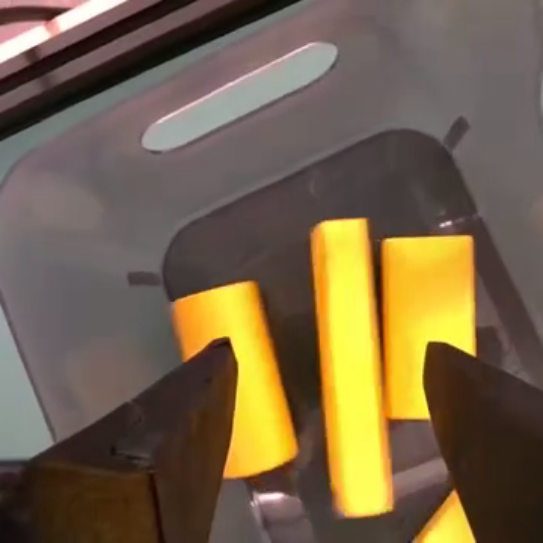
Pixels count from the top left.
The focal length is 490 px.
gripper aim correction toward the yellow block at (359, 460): 0.4 in right / 1.7 in down.
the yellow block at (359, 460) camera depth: 5.5 in.
